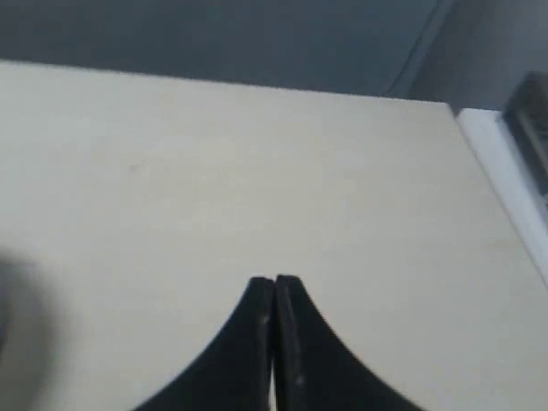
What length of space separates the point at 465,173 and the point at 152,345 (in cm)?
44.9

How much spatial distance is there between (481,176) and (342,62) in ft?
1.358

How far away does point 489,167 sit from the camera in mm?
613

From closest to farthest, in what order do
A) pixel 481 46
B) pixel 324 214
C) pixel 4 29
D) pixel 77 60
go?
pixel 324 214 < pixel 4 29 < pixel 77 60 < pixel 481 46

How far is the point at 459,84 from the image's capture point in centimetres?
99.9

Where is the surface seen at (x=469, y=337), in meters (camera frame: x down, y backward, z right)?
(0.127, -0.434, 0.188)

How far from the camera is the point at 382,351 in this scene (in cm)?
41.0

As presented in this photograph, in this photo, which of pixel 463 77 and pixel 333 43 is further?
pixel 463 77

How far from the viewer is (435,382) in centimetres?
40.0

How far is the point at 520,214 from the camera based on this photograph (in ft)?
1.846

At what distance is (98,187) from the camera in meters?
0.474

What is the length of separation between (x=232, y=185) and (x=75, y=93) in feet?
0.794

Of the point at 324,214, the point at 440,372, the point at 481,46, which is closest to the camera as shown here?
the point at 440,372

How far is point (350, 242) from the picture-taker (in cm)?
48.6

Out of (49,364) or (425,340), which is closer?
(49,364)

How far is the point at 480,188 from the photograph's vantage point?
581 millimetres

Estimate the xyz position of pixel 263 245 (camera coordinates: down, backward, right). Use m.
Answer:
(0.042, -0.463, -0.011)

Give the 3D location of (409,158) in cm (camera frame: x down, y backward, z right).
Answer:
(-6.4, -59.8, 18.3)

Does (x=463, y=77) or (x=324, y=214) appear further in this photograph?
(x=463, y=77)

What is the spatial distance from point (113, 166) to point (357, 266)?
289 mm

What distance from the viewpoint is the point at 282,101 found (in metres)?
0.631

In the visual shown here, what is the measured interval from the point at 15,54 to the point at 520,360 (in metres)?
0.845

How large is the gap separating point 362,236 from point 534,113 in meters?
0.321
